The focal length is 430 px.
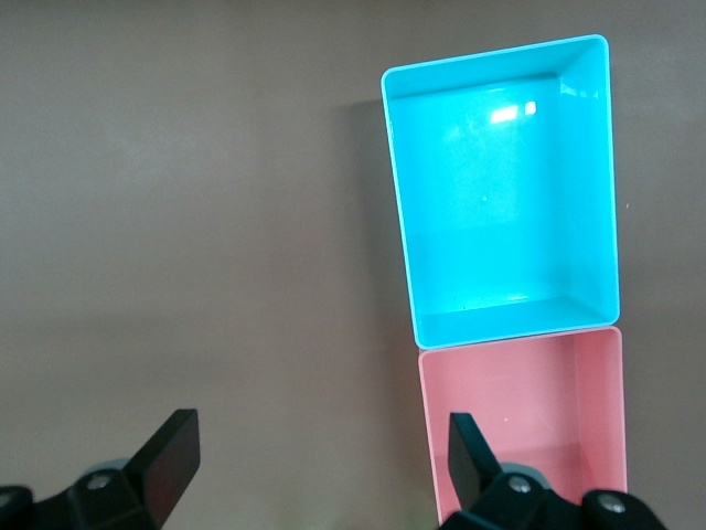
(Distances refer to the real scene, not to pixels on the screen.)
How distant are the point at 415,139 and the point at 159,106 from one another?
333 millimetres

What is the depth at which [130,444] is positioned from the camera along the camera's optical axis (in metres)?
0.631

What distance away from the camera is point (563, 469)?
605 mm

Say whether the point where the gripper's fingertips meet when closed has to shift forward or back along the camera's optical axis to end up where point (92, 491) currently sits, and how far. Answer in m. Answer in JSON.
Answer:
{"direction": "back", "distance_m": 0.062}

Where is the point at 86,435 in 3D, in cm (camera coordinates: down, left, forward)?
(25.3, 40.2, 63.2)

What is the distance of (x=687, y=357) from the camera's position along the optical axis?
582 millimetres

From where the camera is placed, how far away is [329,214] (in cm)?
56.6

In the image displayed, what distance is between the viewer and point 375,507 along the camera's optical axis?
0.634m

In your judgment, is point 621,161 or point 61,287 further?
point 61,287

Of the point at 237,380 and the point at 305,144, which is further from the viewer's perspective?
the point at 237,380

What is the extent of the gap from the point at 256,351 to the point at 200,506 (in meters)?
0.269

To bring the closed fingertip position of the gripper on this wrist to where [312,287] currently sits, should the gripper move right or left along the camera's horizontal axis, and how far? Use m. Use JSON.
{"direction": "left", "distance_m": 0.048}

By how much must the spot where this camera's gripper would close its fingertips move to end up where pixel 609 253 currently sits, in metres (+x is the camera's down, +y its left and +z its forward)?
(-0.074, -0.293, 0.308)

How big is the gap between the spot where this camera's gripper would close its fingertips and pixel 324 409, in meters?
0.469

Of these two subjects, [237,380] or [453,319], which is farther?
[237,380]

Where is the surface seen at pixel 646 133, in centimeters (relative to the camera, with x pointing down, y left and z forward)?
(-16.9, -36.9, 53.6)

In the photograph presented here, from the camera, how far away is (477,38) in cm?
52.1

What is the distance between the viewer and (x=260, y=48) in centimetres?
53.0

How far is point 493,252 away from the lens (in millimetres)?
574

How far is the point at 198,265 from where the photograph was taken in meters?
0.582

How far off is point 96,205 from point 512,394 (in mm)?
622

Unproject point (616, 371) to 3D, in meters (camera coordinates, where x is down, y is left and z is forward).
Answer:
(0.122, -0.303, 0.492)

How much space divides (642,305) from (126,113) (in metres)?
0.732

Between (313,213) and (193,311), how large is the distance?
0.714 ft

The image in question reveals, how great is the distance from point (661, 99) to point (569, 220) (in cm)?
18.2
